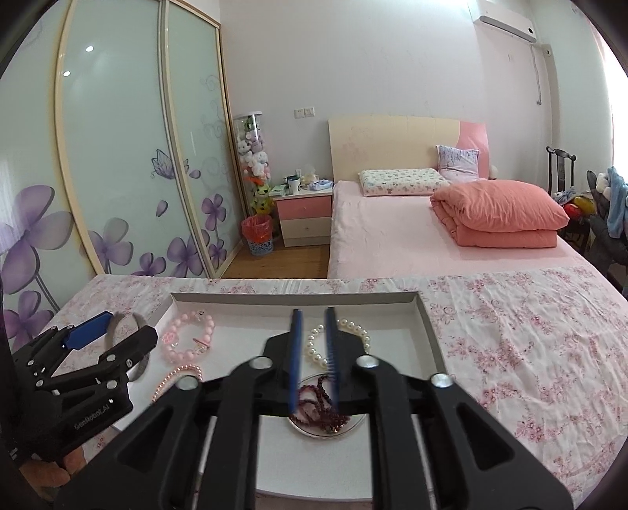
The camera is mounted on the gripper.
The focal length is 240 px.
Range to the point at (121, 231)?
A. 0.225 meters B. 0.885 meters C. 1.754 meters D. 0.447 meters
B. 0.885 meters
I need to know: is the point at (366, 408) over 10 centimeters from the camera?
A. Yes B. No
B. No
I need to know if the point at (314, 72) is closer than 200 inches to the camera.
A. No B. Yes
B. Yes
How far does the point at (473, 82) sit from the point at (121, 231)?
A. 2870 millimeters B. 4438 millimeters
A. 2870 millimeters
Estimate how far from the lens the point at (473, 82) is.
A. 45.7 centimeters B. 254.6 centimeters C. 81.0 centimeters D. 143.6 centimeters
D. 143.6 centimeters
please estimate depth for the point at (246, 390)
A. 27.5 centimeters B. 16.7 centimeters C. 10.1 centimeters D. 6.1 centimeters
D. 6.1 centimeters
